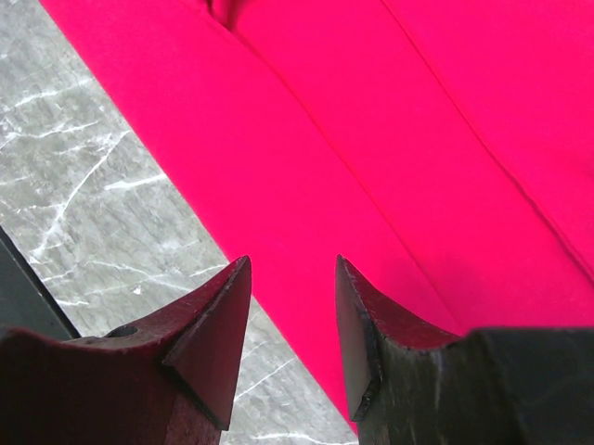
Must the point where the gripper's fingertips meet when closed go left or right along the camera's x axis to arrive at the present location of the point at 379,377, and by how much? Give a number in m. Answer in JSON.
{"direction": "right", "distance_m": 0.018}

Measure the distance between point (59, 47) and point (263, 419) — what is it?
12.56 inches

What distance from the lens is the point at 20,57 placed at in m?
0.273

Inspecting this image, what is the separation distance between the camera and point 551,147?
0.207 m

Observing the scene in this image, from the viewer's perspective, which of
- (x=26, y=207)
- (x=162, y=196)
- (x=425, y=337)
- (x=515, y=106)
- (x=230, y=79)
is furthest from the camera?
(x=26, y=207)

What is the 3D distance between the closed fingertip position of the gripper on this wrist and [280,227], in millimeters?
101

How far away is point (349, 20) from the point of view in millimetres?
219

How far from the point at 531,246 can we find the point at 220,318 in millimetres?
202

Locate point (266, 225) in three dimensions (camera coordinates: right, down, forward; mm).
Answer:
(-26, 4, 250)

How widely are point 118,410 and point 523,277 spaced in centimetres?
23.7

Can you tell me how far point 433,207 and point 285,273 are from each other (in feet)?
0.353

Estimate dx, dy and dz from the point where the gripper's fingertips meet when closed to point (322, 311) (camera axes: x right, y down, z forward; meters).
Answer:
(0.018, 0.044, 0.103)

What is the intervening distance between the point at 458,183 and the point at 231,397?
17.8cm

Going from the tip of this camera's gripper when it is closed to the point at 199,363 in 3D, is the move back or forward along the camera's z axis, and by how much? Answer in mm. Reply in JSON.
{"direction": "back", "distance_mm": 69}

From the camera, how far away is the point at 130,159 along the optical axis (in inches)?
10.58

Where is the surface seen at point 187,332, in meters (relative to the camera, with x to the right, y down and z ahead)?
(-0.024, 0.023, 0.076)

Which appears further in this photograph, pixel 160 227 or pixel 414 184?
pixel 160 227

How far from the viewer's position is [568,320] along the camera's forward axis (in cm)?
22.3

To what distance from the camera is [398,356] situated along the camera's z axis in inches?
1.86

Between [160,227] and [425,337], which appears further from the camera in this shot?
[160,227]

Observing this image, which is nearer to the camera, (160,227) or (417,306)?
(417,306)

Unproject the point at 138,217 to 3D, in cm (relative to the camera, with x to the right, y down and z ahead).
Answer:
(-12.5, -0.2, 27.5)

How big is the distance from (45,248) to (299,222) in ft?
0.714

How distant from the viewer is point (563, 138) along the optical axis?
0.670ft

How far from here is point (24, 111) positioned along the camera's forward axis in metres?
0.280

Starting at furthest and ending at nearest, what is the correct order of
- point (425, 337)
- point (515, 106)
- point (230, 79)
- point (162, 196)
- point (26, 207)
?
point (26, 207) > point (162, 196) > point (230, 79) > point (515, 106) > point (425, 337)

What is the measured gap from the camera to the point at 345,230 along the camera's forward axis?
0.241 metres
